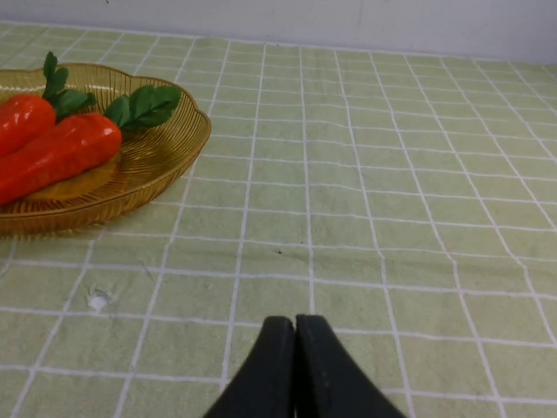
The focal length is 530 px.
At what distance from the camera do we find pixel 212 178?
431 millimetres

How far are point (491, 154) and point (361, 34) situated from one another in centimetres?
30.6

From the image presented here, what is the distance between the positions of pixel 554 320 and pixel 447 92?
1.190 ft

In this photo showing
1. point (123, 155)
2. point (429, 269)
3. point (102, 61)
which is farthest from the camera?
point (102, 61)

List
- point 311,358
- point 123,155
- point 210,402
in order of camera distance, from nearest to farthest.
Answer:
point 311,358, point 210,402, point 123,155

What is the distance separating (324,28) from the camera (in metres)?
0.720

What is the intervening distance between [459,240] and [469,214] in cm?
3.7

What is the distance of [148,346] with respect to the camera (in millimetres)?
286

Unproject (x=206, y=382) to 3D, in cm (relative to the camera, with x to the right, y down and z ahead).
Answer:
(-3.7, 8.9, 27.0)

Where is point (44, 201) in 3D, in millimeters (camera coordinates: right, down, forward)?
(-171, -6, 387)

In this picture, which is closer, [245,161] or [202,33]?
[245,161]

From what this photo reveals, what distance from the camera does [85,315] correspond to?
0.989 ft

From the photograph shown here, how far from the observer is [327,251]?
363 millimetres

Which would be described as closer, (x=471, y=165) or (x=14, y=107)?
(x=14, y=107)

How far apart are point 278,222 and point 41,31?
497mm

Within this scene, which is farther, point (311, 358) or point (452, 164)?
point (452, 164)

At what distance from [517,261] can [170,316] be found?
0.239 metres

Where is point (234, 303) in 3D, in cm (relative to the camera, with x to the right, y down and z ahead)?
(-2.6, 5.7, 31.6)

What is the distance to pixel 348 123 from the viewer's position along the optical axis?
53.3 cm

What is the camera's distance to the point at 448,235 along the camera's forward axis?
38.8 cm

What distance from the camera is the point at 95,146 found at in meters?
0.402

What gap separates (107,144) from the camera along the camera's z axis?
0.409 metres

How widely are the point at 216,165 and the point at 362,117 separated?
18.3 centimetres
